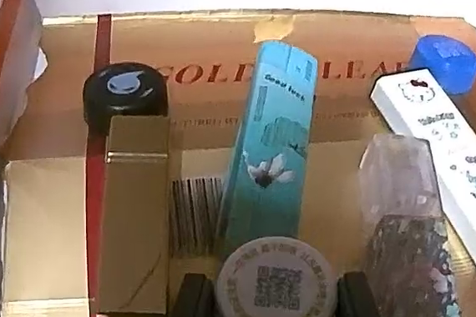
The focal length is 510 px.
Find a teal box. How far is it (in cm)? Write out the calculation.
Position in the image: (271, 149)
Opposite edges: (233, 146), (307, 155)
Span in pixels = √((307 − 233)² + (155 − 146)²) = 75 px
True span ≈ 2.3 cm
Depth = focal length × true span ÷ span in pixels = 510 × 2.3 ÷ 75 = 15.6 cm
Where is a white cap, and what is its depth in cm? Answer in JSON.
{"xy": [277, 301], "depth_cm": 11.6}
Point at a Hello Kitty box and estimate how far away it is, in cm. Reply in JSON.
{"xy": [459, 170], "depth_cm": 16.4}
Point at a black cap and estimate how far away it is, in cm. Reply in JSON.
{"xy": [125, 95], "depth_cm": 16.3}
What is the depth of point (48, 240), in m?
0.14
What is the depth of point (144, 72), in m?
0.17
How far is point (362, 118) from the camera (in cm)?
18.9
